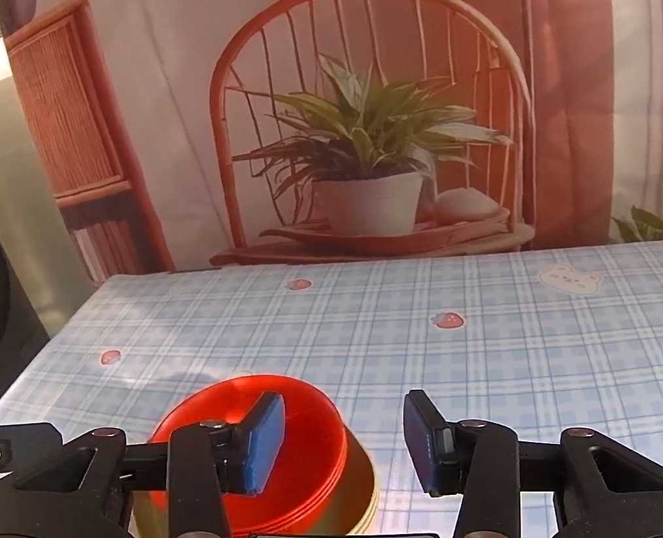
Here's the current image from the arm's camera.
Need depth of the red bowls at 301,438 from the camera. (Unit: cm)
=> 29.3 cm
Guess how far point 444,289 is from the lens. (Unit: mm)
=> 494 mm
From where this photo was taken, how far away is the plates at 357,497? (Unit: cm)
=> 25.7 cm
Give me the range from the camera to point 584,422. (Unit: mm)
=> 308 mm
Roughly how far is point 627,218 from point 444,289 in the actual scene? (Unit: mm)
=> 329 mm
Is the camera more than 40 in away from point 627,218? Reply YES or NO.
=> NO
